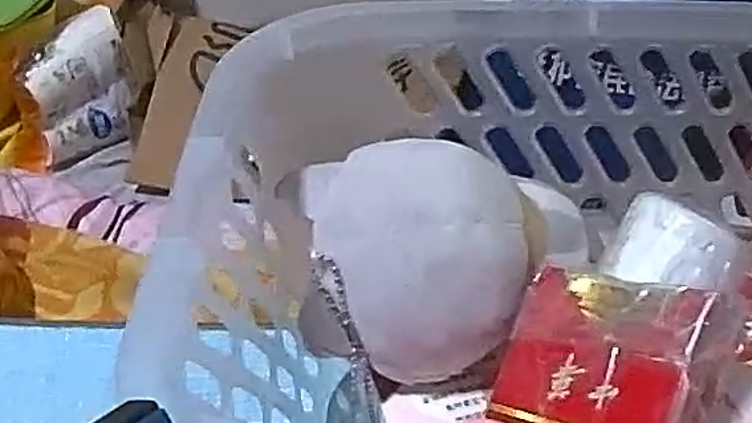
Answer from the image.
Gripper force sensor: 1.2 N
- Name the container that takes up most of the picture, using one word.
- Basket
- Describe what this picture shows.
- A pale plastic basket with slotted sides holds a round white plush-looking object, a shiny red pack and a white item in clear wrapping, with other packages and fabrics lying around it.
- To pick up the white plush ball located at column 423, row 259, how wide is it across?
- 6.9 cm or so.
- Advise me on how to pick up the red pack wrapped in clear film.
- Grip it lightly by its sides so that you don't crush it or let the slick film slip.
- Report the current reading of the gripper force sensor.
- The gripper force sensor reads 1.2 N.
